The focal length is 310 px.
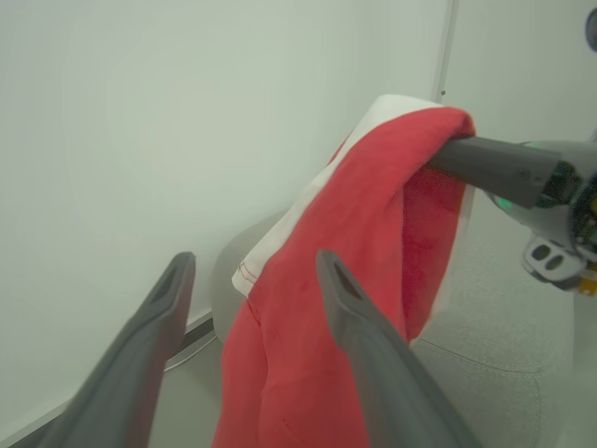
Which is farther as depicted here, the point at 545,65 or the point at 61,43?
the point at 545,65

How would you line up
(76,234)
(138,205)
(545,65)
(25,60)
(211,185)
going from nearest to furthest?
1. (25,60)
2. (76,234)
3. (138,205)
4. (211,185)
5. (545,65)

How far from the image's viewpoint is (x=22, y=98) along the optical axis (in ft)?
1.13

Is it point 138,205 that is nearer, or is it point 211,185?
point 138,205

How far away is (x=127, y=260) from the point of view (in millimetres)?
550

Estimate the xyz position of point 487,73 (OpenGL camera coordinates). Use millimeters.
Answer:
(628, 504, -1074)

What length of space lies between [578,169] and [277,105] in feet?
2.25

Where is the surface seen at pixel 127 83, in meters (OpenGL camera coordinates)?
(-0.269, 0.223, -0.444)

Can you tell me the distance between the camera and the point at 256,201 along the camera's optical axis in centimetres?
79.7

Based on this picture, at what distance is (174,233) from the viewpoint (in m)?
0.62

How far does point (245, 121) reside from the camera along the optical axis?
0.67 meters

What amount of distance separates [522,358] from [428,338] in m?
0.09

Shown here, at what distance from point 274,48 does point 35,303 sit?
0.67 m

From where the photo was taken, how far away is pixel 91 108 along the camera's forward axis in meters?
0.41

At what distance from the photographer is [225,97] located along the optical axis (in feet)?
1.99

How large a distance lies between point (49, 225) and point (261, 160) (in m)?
0.47

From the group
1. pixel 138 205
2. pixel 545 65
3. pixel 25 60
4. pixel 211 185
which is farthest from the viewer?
pixel 545 65

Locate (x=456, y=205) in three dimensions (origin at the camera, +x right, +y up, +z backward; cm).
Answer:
(7.5, 0.9, -15.6)

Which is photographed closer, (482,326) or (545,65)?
(482,326)

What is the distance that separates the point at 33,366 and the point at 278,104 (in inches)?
28.59

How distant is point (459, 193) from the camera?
15.5cm

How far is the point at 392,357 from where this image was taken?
6.8 cm

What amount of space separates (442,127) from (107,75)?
1.582 ft
